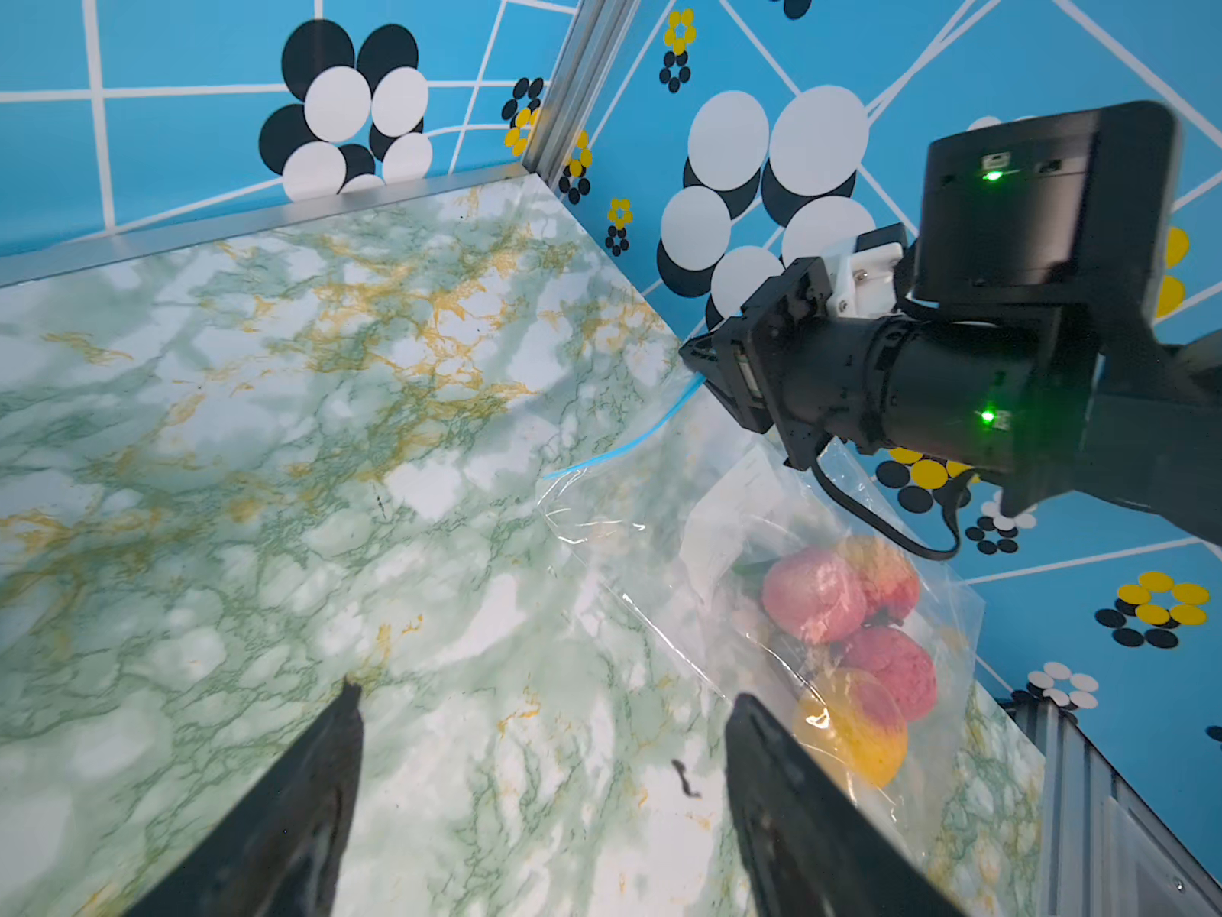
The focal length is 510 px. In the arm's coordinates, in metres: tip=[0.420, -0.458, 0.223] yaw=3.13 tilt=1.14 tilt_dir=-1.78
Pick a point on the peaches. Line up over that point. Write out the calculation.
Peaches: at (811, 595)
Where the gripper would land: (366, 788)
Gap right in the picture: about 0.288 m
Gap up in the picture: about 0.113 m
Picture right, in the arm's axes = (cos(yaw), sin(yaw)) = (cos(3.13), sin(3.13)) = (-1.000, 0.012)
Picture up, in the arm's axes = (-sin(yaw), cos(yaw)) = (-0.012, -1.000)
Move = gap right * picture right + gap up * picture up = 0.288 * (-1.000, 0.012) + 0.113 * (-0.012, -1.000) = (-0.289, -0.110) m
New position = tip + move = (0.420, -0.458) + (-0.289, -0.110) = (0.131, -0.568) m
Length of the move = sqrt((-0.289)^2 + (-0.110)^2) = 0.309 m
Lined up already (within 0.02 m)? 0.309 >= 0.02, so no
